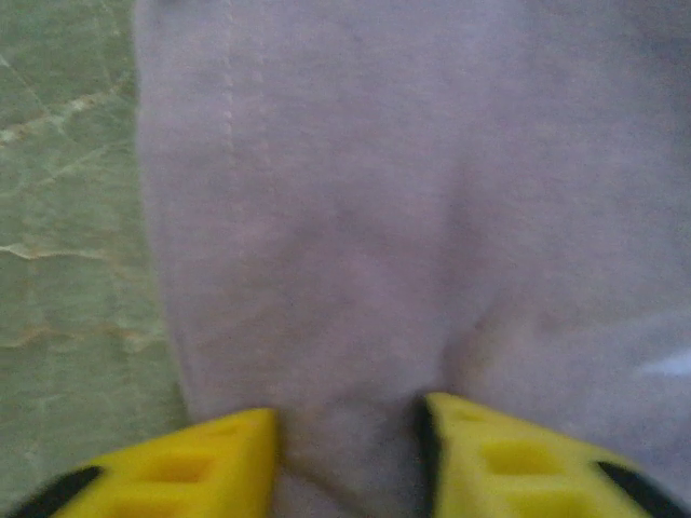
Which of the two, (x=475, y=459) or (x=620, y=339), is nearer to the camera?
(x=475, y=459)

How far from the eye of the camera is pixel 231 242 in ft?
0.31

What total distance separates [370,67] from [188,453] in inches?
3.52

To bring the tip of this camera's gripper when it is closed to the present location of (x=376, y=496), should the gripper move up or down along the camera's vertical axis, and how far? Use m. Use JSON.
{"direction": "down", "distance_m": 0.020}

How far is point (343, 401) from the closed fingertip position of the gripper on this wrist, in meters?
0.004

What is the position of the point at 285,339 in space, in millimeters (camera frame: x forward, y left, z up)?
(96, 12, -18)

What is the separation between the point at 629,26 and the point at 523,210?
0.06 m

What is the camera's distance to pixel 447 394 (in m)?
0.09

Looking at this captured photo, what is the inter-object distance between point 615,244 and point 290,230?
0.08m

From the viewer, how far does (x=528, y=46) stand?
104mm

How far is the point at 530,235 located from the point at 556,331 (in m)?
0.02

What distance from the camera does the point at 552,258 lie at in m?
0.10

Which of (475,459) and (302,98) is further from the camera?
(302,98)

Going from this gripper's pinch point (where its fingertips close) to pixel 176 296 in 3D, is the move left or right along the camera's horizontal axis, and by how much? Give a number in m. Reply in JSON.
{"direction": "left", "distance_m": 0.038}

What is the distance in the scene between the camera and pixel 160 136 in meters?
0.10

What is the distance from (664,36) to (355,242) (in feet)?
0.32

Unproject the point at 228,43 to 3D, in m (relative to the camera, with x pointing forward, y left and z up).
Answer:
(0.096, 0.026, 0.049)

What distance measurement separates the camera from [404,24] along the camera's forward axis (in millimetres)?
101

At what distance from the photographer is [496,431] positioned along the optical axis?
0.07 meters

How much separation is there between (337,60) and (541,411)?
0.10m

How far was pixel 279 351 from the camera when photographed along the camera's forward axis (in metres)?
0.10

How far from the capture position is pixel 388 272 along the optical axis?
0.10 metres

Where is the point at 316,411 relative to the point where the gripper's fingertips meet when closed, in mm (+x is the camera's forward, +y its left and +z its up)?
(2, 6, 0)

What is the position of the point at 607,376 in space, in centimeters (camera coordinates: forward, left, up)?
(10.2, -6.5, -2.8)
